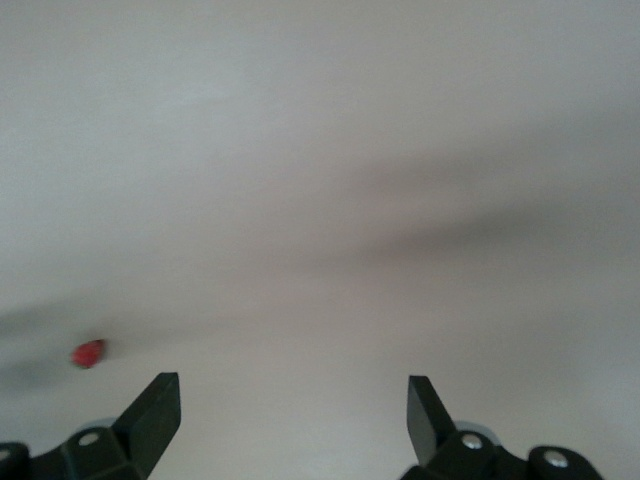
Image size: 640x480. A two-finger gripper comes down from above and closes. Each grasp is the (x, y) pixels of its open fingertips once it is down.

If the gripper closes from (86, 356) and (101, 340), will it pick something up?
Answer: Yes

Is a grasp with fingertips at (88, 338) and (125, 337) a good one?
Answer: No

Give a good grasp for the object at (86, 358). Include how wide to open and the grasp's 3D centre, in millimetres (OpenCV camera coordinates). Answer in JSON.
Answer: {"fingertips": [[77, 332], [107, 368]], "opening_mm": 59, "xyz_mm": [-290, 137, 483]}

